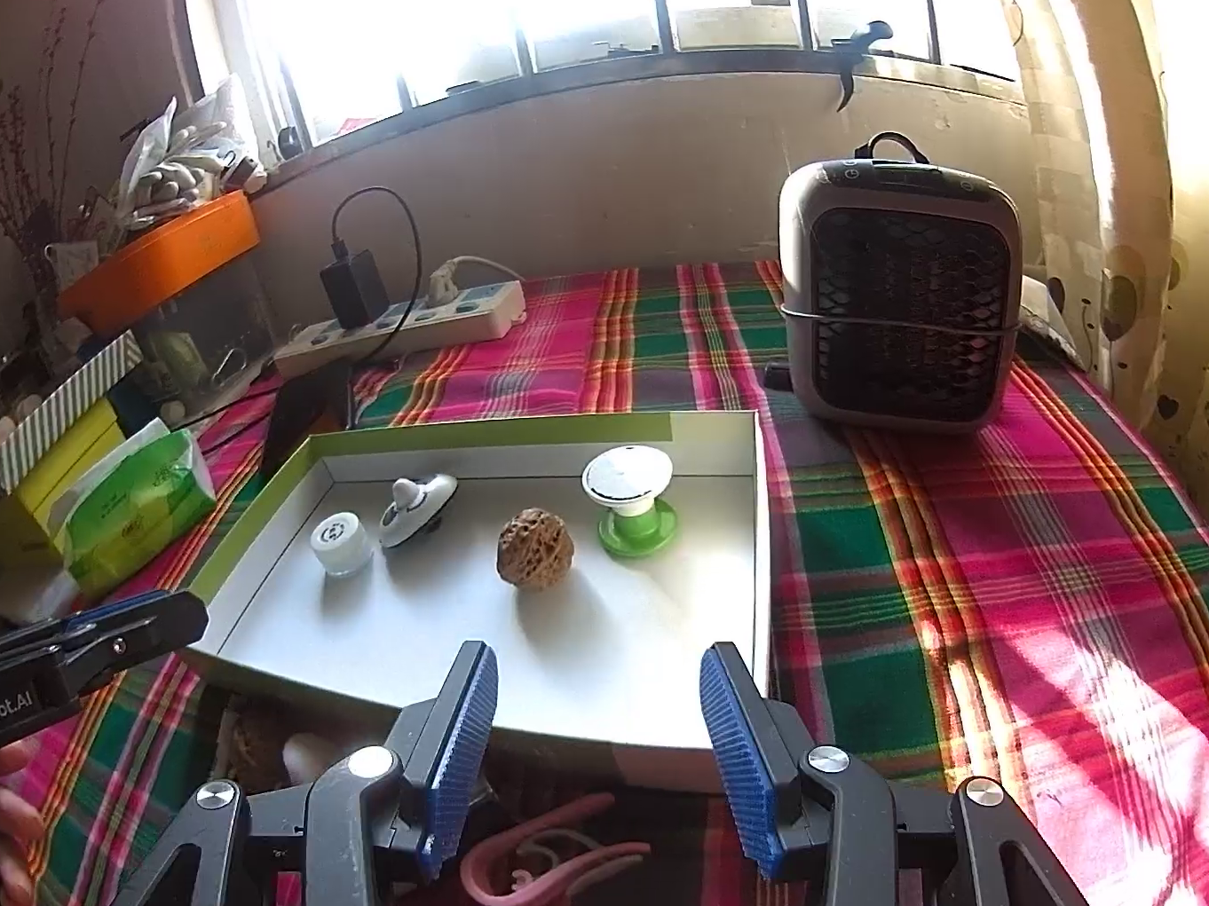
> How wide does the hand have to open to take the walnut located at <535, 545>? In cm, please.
2.9
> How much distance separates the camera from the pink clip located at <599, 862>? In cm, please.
12.3
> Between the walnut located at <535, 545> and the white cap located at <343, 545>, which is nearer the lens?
walnut
